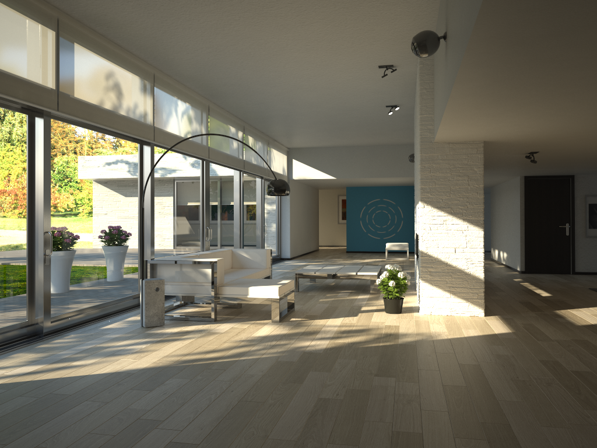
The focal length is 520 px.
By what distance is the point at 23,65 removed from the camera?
4388 millimetres

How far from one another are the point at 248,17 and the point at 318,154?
353 inches

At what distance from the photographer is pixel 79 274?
17.7 ft

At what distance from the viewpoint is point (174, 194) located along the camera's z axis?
24.3 ft

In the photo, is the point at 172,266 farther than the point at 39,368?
Yes

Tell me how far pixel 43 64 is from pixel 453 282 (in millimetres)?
4685

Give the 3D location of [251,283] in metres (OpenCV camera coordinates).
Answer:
(-0.53, 0.74, 5.81)

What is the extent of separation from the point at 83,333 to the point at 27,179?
1.54 metres

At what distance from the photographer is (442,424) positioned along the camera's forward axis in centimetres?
271

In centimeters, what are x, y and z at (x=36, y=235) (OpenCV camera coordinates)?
(-244, 17, 481)

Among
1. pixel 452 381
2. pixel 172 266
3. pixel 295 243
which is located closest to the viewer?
pixel 452 381

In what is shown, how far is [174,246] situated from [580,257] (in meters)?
7.81

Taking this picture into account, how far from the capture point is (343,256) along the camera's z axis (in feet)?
51.0

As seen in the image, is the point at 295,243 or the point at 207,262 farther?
the point at 295,243

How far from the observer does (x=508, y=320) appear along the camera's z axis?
5518mm

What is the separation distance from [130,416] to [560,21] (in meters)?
2.91

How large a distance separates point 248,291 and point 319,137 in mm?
7439

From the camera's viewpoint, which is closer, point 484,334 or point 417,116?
point 484,334

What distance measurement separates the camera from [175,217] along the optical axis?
7.43 meters

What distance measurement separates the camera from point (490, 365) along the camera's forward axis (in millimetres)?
3810

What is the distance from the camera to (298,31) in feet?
17.8

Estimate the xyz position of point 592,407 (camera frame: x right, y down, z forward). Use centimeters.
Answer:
(168, 108, 295)

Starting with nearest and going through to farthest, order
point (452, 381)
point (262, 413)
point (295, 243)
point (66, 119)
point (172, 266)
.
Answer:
1. point (262, 413)
2. point (452, 381)
3. point (66, 119)
4. point (172, 266)
5. point (295, 243)
